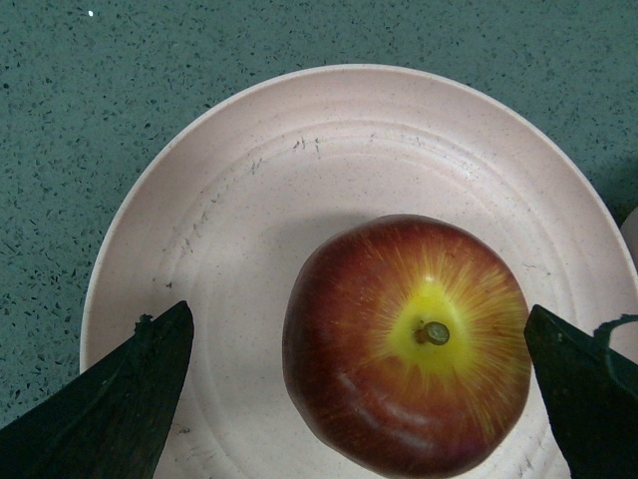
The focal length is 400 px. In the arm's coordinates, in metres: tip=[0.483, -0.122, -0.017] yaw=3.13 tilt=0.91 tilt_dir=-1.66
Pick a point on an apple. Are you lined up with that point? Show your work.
Apple: pixel (409, 364)
Where the gripper would land if lowered straight down: (355, 320)
Gap right in the image ≈ 0.014 m
Gap up in the image ≈ -0.011 m
Image right, in the arm's axes = (cos(yaw), sin(yaw)) = (cos(3.13), sin(3.13)) = (-1.000, 0.012)
Image up, in the arm's axes = (-sin(yaw), cos(yaw)) = (-0.012, -1.000)
Move = gap right × image right + gap up × image up = 0.014 × (-1.000, 0.012) + (-0.011) × (-0.012, -1.000) = (-0.014, 0.011) m
Goal = tip + move = (0.483, -0.122) + (-0.014, 0.011) = (0.469, -0.111) m
Length of the move = √((-0.014)² + 0.011²) = 0.018 m
Lined up (within 0.02 m)? 0.018 < 0.02, so yes
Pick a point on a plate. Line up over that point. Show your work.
Plate: pixel (317, 152)
Where the gripper would land if lowered straight down: (355, 320)
Gap right in the image ≈ -0.005 m
Gap up in the image ≈ 0.089 m
Image right, in the arm's axes = (cos(yaw), sin(yaw)) = (cos(3.13), sin(3.13)) = (-1.000, 0.012)
Image up, in the arm's axes = (-sin(yaw), cos(yaw)) = (-0.012, -1.000)
Move = gap right × image right + gap up × image up = -0.005 × (-1.000, 0.012) + 0.089 × (-0.012, -1.000) = (0.004, -0.089) m
Goal = tip + move = (0.483, -0.122) + (0.004, -0.089) = (0.487, -0.211) m
Length of the move = √(0.004² + (-0.089)²) = 0.089 m
Lined up before the move (within 0.02 m)? 0.089 ≥ 0.02, so no
